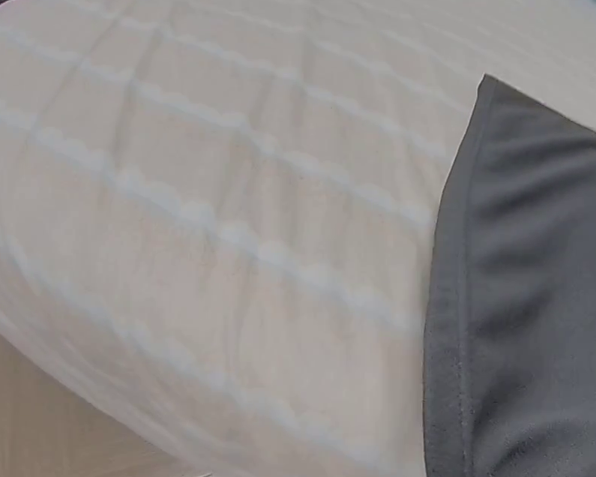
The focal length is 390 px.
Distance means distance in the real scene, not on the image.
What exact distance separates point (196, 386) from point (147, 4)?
0.403m

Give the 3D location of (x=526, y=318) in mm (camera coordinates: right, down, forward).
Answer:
(126, 43, 190)

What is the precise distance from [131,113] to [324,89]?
0.150m

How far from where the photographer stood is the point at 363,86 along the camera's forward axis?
13.45 inches

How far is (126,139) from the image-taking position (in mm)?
275

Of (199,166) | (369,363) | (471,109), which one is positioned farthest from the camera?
(471,109)

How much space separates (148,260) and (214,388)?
7.7 cm

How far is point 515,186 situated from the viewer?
26.2 centimetres

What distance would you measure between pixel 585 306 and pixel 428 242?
11.2cm

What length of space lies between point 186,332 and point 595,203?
317mm

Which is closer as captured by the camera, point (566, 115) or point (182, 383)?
point (182, 383)

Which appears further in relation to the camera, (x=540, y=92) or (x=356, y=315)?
(x=540, y=92)

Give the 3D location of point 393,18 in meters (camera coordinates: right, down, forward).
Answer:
(0.099, -0.277, 0.458)

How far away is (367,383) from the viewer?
0.606 ft

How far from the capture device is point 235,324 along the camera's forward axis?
0.204 metres

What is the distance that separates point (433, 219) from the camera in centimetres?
25.2

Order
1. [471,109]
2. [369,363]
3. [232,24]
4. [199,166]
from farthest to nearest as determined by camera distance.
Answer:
[232,24], [471,109], [199,166], [369,363]

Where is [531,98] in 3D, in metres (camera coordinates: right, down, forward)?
(0.241, -0.165, 0.373)

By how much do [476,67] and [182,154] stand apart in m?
0.333

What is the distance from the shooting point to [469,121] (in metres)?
0.325

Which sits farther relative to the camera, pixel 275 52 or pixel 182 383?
pixel 275 52

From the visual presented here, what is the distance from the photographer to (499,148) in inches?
11.51

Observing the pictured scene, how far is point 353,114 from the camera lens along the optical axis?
314 mm
